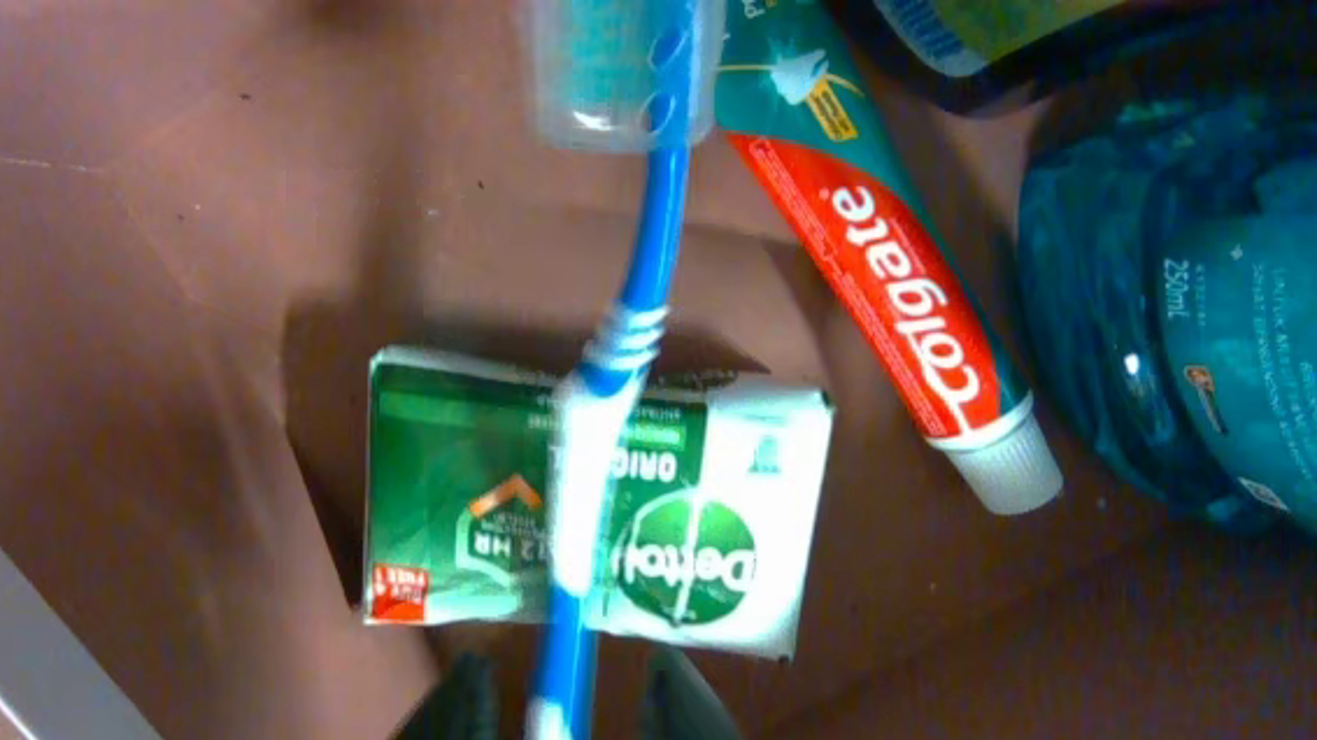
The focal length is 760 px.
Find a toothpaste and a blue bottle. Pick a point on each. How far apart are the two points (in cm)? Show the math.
Toothpaste: at (796, 115), depth ≈ 13.4 cm
Blue bottle: at (1169, 208), depth ≈ 11.9 cm
Difference in the image plane ≈ 5.9 cm
Depth difference = 13.4 - 11.9 = 1.5 cm
Distance = √(difference in the image plane² + depth difference²) = √(5.9² + 1.5²) = 6.1 cm
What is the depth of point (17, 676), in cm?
8.4
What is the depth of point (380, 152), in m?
0.15
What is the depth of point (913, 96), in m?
0.15
